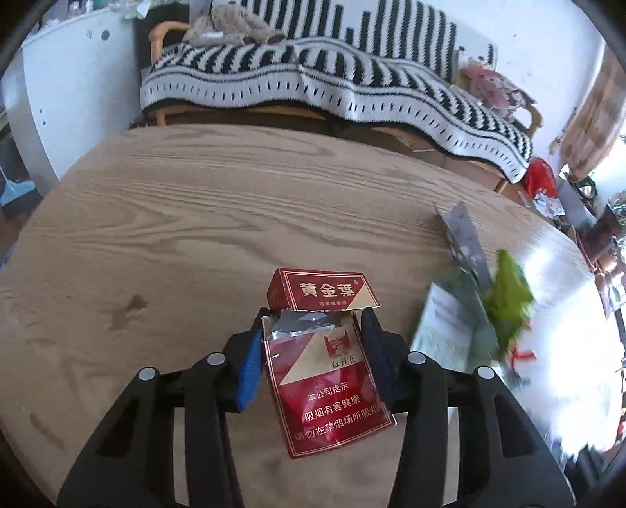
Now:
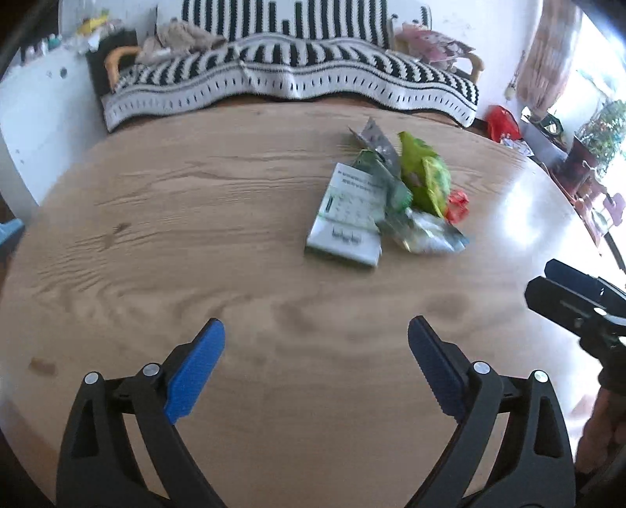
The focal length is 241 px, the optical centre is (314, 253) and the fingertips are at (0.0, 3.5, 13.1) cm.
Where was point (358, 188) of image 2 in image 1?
[448, 325]
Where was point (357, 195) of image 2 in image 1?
[446, 335]
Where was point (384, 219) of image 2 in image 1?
[465, 369]
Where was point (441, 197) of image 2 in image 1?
[517, 336]
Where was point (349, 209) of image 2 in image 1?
[436, 357]
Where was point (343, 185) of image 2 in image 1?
[435, 322]
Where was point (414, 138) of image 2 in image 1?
[513, 263]
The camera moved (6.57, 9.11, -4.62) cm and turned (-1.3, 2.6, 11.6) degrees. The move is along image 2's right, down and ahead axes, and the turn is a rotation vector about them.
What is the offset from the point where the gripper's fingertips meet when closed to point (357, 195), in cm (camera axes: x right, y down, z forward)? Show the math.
In image 1: (446, 335)
Lens distortion: too large to triangulate
Depth by eye ≈ 20.8 cm
Right of the camera ≈ 3.9 cm
Down from the camera ≈ -5.2 cm
Offset = (right, down, depth) − fingertips = (3.9, -5.2, 20.8) − (0.0, 3.5, 13.1) = (3.9, -8.7, 7.7) cm
Between the fingers? no
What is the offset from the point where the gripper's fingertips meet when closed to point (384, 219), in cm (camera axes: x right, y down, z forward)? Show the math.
In image 1: (465, 369)
Lens distortion: too large to triangulate
Depth by eye ≈ 19.4 cm
Right of the camera ≈ 5.9 cm
Down from the camera ≈ -2.8 cm
Offset = (right, down, depth) − fingertips = (5.9, -2.8, 19.4) − (0.0, 3.5, 13.1) = (5.9, -6.3, 6.3) cm
Between the fingers? no
